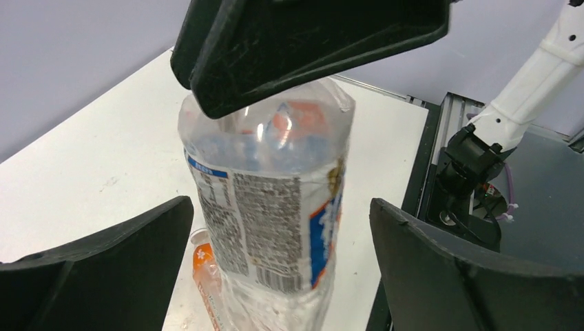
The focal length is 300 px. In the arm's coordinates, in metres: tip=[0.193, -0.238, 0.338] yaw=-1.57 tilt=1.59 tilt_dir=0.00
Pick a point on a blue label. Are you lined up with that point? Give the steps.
Blue label: at (220, 174)
Where the gripper would land if lowered straight down: (280, 203)
Offset right in the picture ~ -0.020 m
Offset up in the picture ~ -0.025 m (as if seen from straight overhead; perspective puts the point's pixel above the landing spot)
Picture right, in the arm's axes = (cos(yaw), sin(yaw)) = (cos(-1.57), sin(-1.57)) = (0.001, -1.000)
Picture up, in the arm's axes = (-sin(yaw), cos(yaw)) = (1.000, 0.001)
Move = offset right * picture right + offset up * picture up = -0.020 * (0.001, -1.000) + (-0.025) * (1.000, 0.001) = (-0.025, 0.020) m
Target = tip + move = (0.193, -0.238) + (-0.025, 0.020) = (0.168, -0.218) m
Length of the move = sqrt((-0.025)**2 + 0.020**2) = 0.032 m
Lined up (within 0.02 m)? 0.032 >= 0.02, so no
